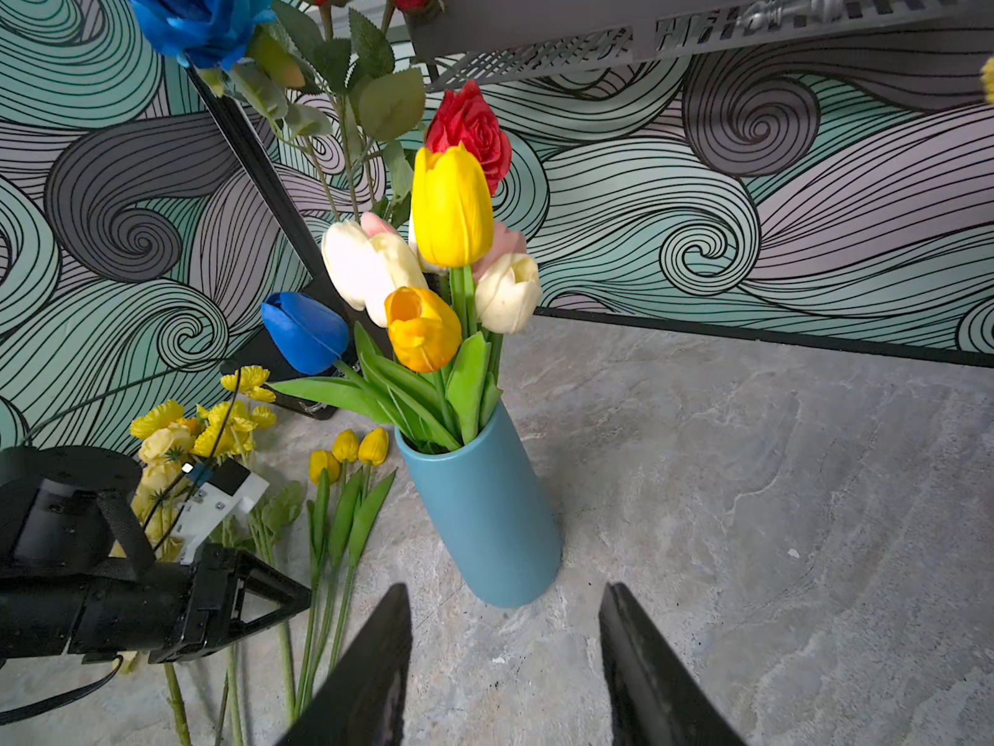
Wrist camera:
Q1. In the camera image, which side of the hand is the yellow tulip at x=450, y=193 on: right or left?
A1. left

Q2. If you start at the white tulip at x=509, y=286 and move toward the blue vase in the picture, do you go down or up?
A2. down

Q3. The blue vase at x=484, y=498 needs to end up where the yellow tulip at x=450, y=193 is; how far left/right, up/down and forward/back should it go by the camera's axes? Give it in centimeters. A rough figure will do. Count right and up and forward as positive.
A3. [-1, +15, -13]

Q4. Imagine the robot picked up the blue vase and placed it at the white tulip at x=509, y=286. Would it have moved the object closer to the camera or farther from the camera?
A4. closer

